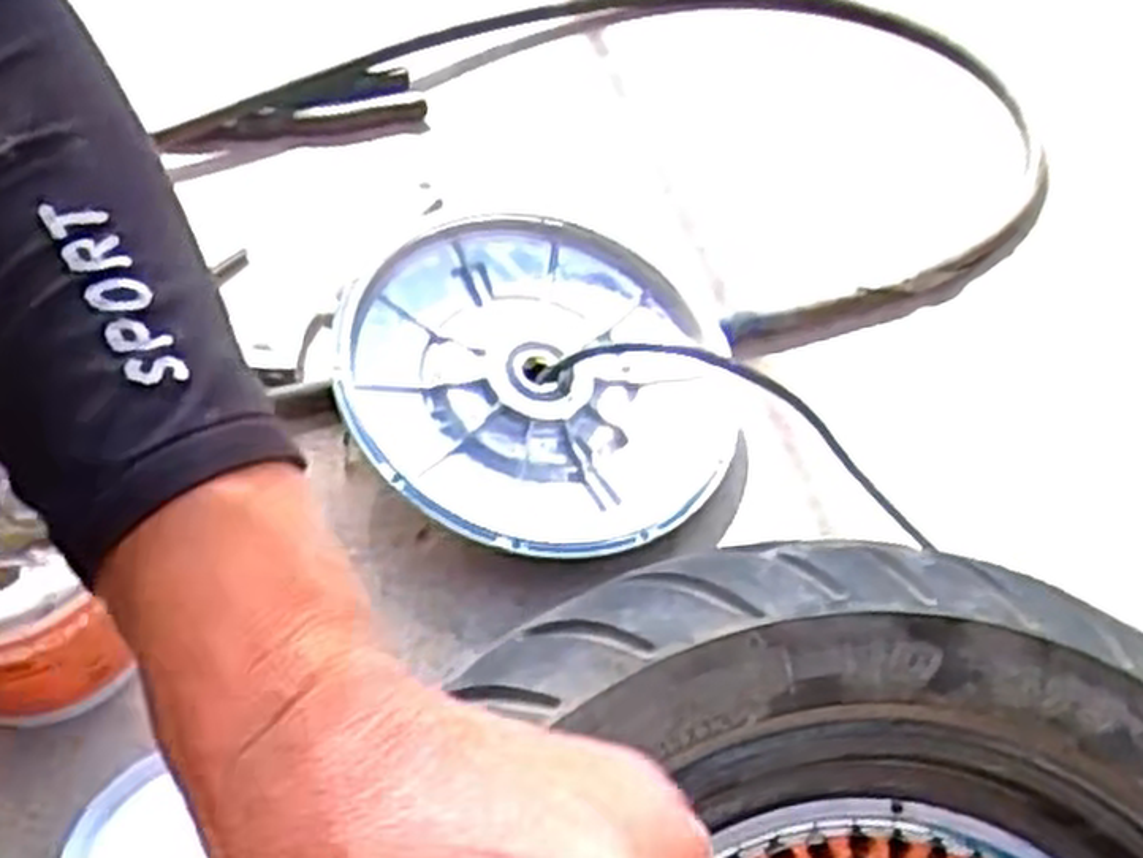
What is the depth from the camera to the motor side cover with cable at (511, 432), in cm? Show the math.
Edge pixels: (331, 387), (727, 387)
Physical size parallel to the image plane ≈ 22.1 cm
Apparent size = 727 - 331 = 396 px
Focal length ≈ 1190 px
Depth = focal length × physical size / apparent size = 1190 × 22.1 / 396 = 66.4 cm
